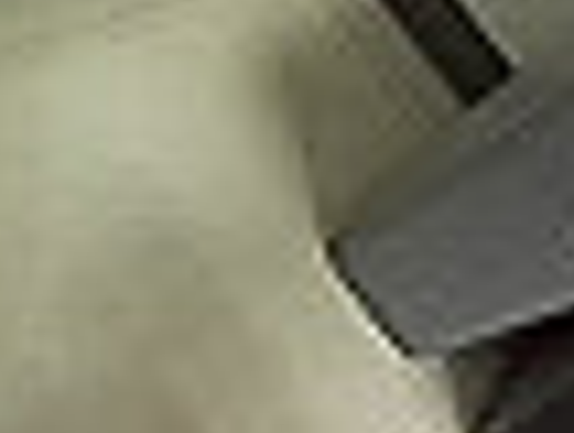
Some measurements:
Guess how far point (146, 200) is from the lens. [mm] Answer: 1216 millimetres.
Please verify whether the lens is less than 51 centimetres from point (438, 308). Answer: Nope.
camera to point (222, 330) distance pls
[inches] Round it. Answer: 47 inches.
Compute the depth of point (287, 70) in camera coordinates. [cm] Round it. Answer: 150 centimetres.
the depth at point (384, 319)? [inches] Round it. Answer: 52 inches.
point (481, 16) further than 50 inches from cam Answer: Yep.
